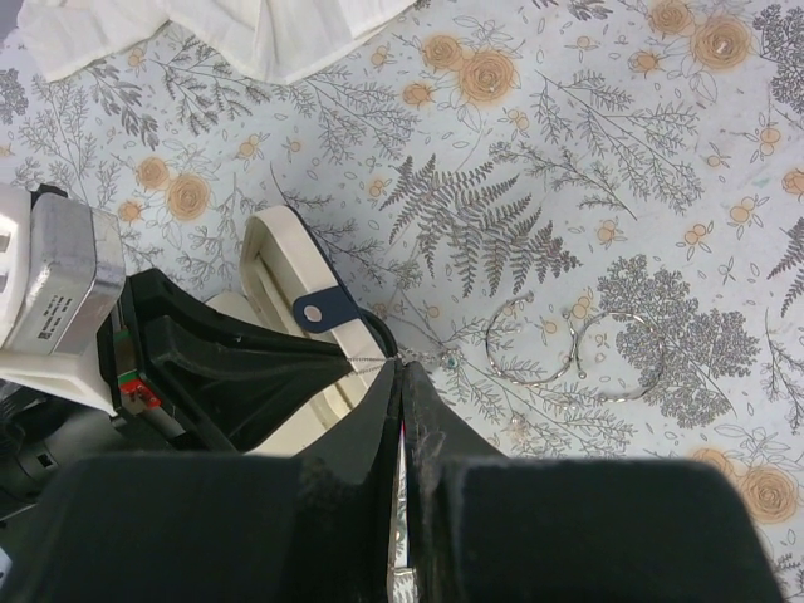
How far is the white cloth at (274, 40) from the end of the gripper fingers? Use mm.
359 mm
